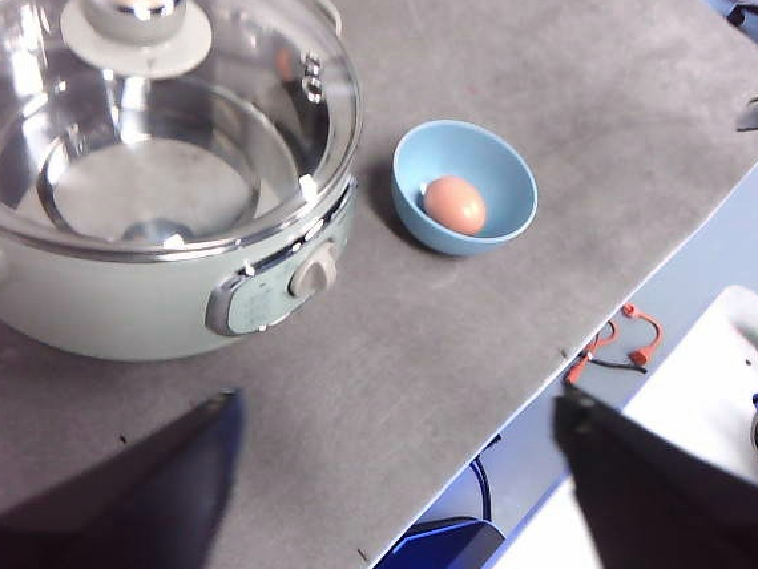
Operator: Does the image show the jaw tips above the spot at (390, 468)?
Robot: Yes
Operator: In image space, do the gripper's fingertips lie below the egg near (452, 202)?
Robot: Yes
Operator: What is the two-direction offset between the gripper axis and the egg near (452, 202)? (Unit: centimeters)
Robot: Right by 4.1 centimeters / down by 3.3 centimeters
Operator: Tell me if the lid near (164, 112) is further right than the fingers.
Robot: No
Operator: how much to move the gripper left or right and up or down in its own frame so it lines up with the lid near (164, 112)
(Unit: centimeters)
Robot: Left by 16.2 centimeters / up by 3.6 centimeters
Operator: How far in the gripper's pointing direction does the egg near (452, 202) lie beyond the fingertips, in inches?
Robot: Approx. 13.5 inches
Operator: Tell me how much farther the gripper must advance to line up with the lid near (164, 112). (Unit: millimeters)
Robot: Approx. 319 millimeters
